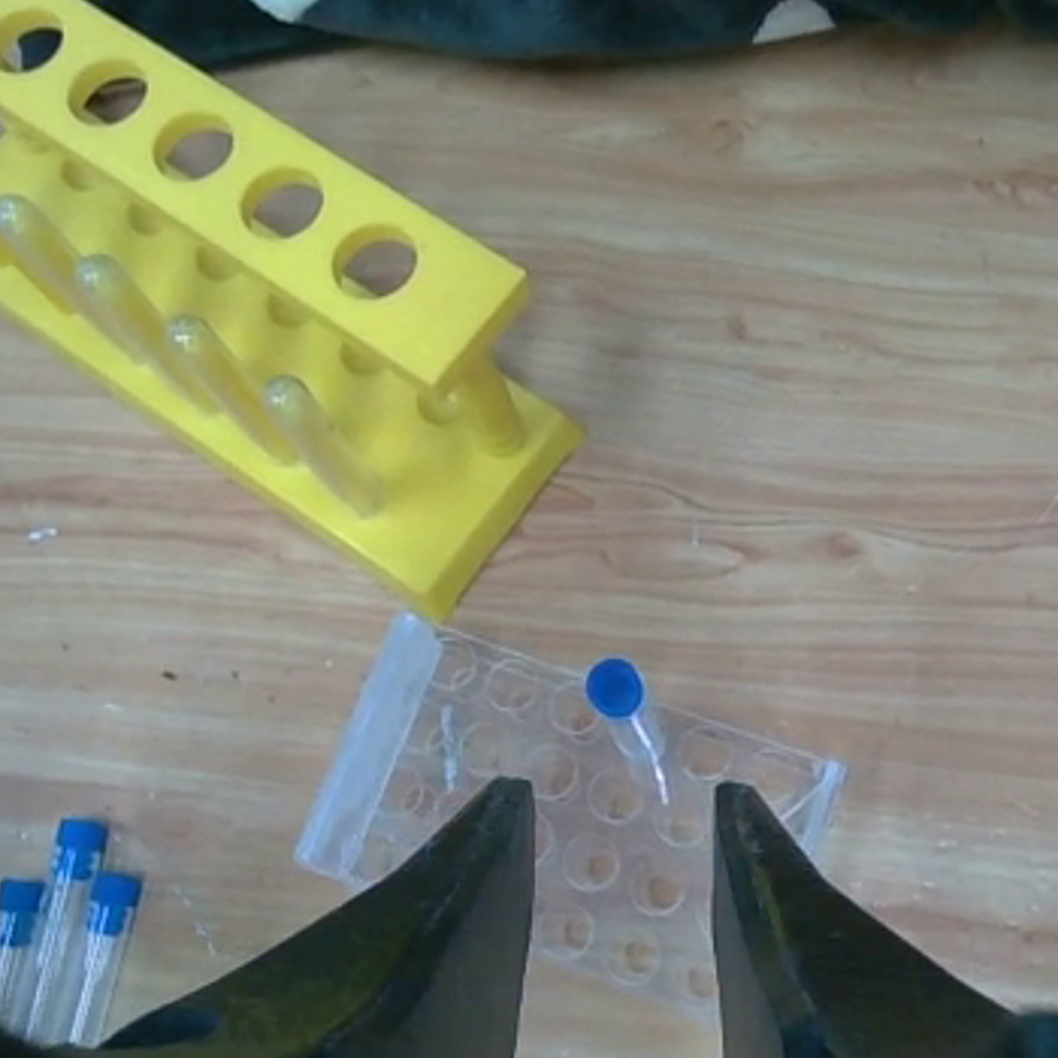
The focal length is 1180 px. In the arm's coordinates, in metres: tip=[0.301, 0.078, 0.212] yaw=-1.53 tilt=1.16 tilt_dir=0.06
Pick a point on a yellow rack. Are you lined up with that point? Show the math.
Yellow rack: pixel (158, 188)
Spot straight below the gripper: (676, 924)
Offset right in the image ≈ -0.132 m
Offset up in the image ≈ 0.182 m
Image right, in the arm's axes = (cos(yaw), sin(yaw)) = (cos(-1.53), sin(-1.53)) = (0.041, -0.999)
Image up, in the arm's axes = (-sin(yaw), cos(yaw)) = (0.999, 0.041)
Move = offset right · image right + offset up · image up = -0.132 · (0.041, -0.999) + 0.182 · (0.999, 0.041) = (0.176, 0.139) m
Goal = tip + move = (0.301, 0.078) + (0.176, 0.139) = (0.477, 0.217) m
Length of the move = √(0.176² + 0.139²) = 0.224 m
Lined up (within 0.02 m)? 0.224 ≥ 0.02, so no
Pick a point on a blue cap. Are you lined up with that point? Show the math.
Blue cap: pixel (615, 693)
Spot straight below the gripper: (676, 924)
Offset right in the image ≈ -0.010 m
Offset up in the image ≈ 0.045 m
Image right, in the arm's axes = (cos(yaw), sin(yaw)) = (cos(-1.53), sin(-1.53)) = (0.041, -0.999)
Image up, in the arm's axes = (-sin(yaw), cos(yaw)) = (0.999, 0.041)
Move = offset right · image right + offset up · image up = -0.010 · (0.041, -0.999) + 0.045 · (0.999, 0.041) = (0.045, 0.012) m
Goal = tip + move = (0.301, 0.078) + (0.045, 0.012) = (0.346, 0.090) m
Length of the move = √(0.045² + 0.012²) = 0.047 m
Lined up (within 0.02 m)? 0.047 ≥ 0.02, so no
